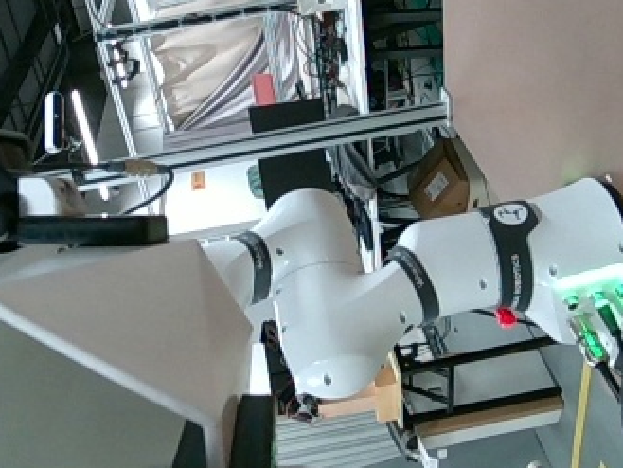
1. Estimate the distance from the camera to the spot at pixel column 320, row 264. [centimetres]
84
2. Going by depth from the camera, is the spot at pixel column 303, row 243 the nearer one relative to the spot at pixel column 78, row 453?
no
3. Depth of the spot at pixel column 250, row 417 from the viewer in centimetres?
15
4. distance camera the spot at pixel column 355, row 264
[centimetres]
86
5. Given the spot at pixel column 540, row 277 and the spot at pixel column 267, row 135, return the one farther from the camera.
spot at pixel column 267, row 135
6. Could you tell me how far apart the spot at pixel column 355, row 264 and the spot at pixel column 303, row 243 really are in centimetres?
7
